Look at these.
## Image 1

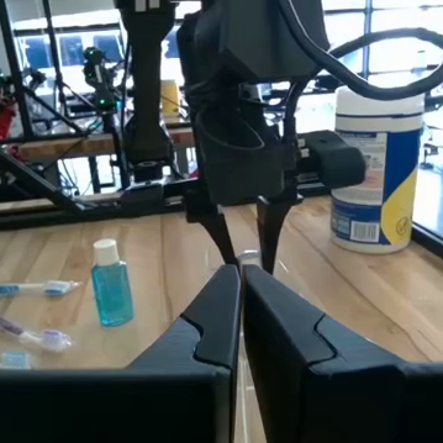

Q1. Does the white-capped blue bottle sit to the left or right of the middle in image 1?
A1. Left

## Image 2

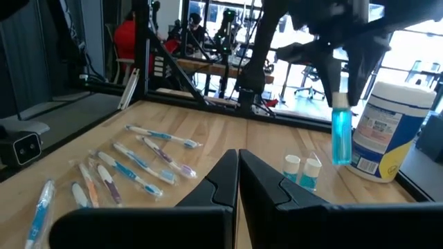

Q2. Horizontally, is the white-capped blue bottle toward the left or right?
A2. Right

